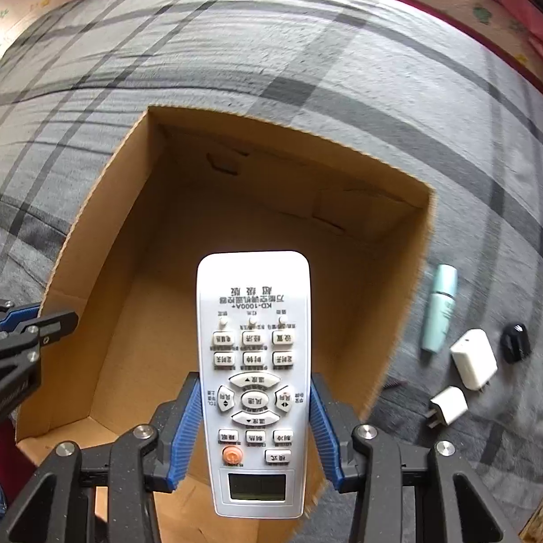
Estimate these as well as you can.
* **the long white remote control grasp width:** 4.5 cm
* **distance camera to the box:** 25.6 cm
